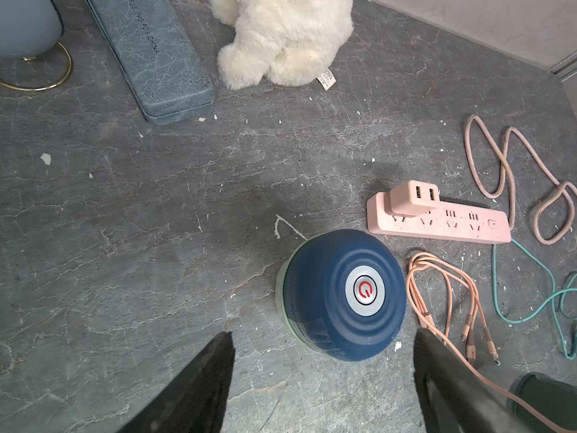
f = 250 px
Trimming the image from the bottom edge upward, which of the navy blue domed grinder or the pink adapter stays visible longer?
The pink adapter

If the photo were mistakenly rotated 180 degrees and then flipped left-to-right, which side of centre would the pink adapter be on, right or left?
Right

Should the camera pan right to bring the pink adapter to the centre of the shot?
Yes

Suppose one were moved onto the camera's line of sight to the other, both keeping their distances. Which of the navy blue domed grinder or the pink adapter would be blocked?
The pink adapter

